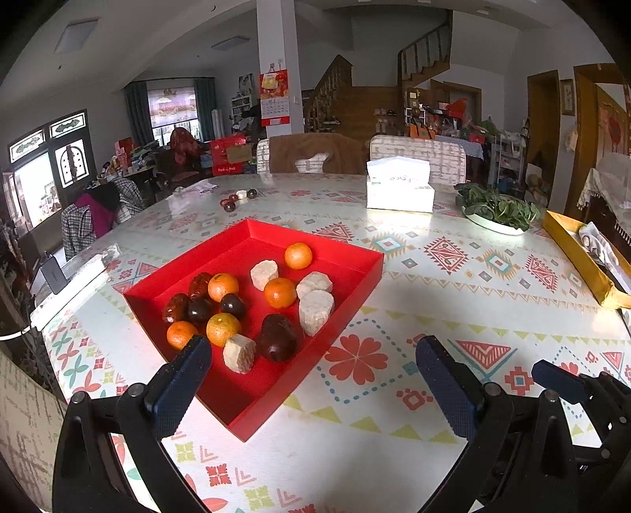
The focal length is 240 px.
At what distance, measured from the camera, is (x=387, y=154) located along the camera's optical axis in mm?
859

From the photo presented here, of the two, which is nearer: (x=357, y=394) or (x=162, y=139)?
(x=357, y=394)

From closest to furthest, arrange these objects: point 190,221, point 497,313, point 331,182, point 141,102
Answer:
1. point 497,313
2. point 190,221
3. point 331,182
4. point 141,102

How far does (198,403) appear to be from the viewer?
16.2cm

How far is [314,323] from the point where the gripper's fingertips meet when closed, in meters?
0.075

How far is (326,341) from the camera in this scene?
19.8cm

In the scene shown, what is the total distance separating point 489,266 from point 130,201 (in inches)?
51.65

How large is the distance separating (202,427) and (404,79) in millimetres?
4944

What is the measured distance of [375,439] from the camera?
0.136m

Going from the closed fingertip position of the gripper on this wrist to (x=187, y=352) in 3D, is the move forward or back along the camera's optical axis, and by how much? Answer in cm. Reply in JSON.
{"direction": "back", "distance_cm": 4.6}

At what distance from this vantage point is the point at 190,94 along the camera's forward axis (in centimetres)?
446.6

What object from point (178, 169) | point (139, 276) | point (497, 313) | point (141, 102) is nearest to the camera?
point (497, 313)

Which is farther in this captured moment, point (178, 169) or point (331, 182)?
point (178, 169)

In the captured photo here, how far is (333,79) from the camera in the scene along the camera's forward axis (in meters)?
3.289

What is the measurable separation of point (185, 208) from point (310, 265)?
1.590ft

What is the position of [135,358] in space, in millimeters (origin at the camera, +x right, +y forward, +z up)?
(-193, 196, -100)

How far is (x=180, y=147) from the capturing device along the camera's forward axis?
9.166 feet

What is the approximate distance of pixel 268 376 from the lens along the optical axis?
0.184 meters

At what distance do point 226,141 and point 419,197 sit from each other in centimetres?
270.6

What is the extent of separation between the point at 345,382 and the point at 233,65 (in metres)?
7.190

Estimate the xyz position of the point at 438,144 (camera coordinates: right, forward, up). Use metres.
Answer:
(0.494, 0.788, 0.484)

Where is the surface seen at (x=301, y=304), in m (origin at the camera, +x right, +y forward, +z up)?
(-0.012, 0.213, -0.034)

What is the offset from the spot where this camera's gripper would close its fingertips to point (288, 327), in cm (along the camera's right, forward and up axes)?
(-2.2, 7.2, -1.7)

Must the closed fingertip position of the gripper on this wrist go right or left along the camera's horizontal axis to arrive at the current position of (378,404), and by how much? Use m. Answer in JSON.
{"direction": "right", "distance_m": 0.048}

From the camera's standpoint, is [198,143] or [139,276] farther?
[198,143]

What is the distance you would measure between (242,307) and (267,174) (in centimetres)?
70.6

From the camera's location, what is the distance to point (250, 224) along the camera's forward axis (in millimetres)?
379
